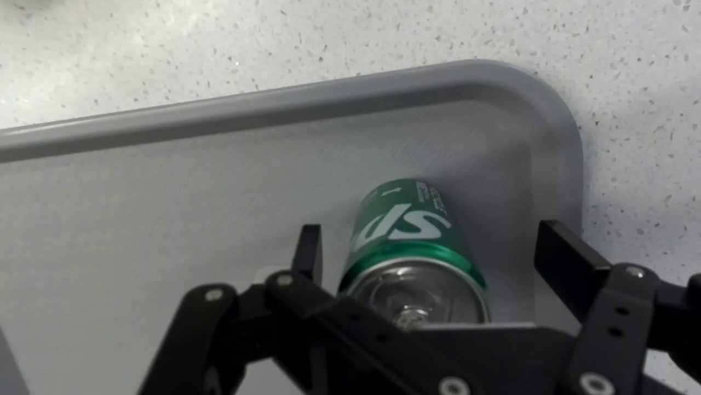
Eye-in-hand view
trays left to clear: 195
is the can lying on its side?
yes, it is
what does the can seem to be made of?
shiny metal
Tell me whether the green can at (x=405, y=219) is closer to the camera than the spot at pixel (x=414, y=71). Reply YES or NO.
YES
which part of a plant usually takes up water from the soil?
the roots
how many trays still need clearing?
there are 195 trays left to clear.
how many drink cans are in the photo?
there's just one can.
